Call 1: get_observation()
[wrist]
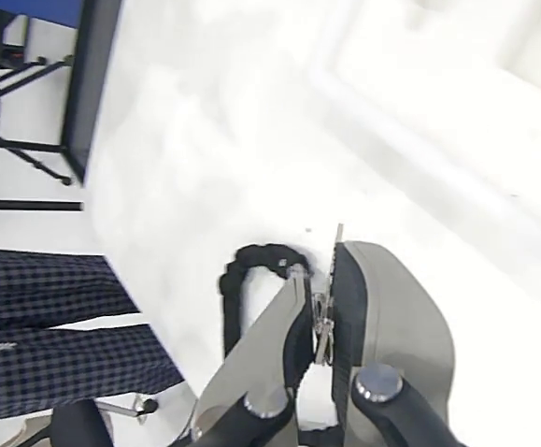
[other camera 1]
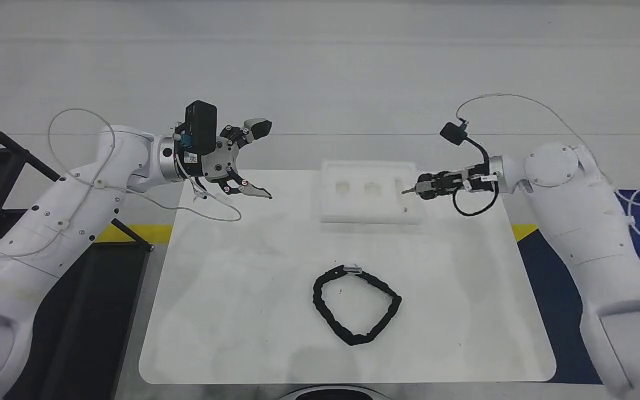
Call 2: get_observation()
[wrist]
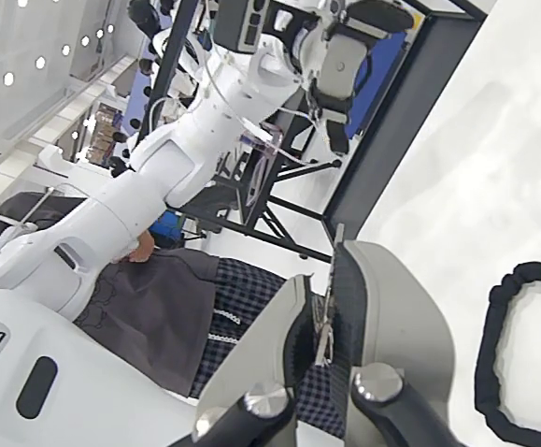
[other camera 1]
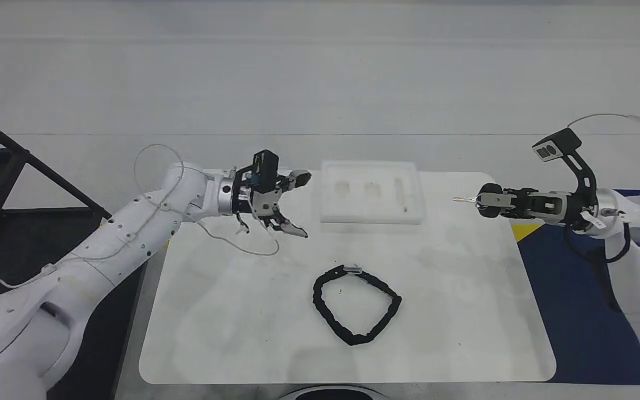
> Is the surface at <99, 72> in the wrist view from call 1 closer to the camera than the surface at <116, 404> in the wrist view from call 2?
no
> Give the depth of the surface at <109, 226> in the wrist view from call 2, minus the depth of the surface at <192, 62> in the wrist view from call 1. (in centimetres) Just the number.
11.5
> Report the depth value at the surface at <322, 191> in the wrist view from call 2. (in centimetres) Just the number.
279.2
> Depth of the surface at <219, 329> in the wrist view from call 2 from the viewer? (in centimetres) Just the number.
111.5
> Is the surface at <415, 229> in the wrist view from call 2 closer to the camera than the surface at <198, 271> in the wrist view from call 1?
no
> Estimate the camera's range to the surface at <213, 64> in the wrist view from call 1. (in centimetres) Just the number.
54.0
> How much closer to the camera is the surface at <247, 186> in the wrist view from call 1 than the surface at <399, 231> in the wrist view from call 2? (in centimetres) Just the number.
29.5
